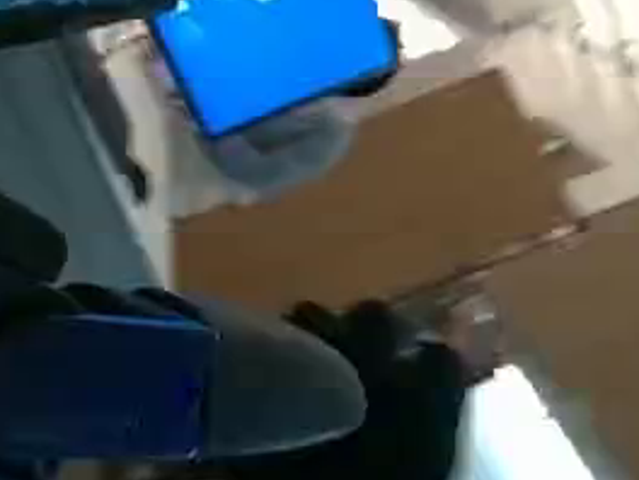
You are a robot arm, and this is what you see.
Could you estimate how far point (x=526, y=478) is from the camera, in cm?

299.1 cm

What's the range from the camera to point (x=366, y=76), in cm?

152.6 cm

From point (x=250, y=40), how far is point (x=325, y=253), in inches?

91.2 in

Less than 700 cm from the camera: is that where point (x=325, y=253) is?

Yes

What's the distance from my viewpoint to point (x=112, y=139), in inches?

52.3 in

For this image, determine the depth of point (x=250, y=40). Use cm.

144.4 cm

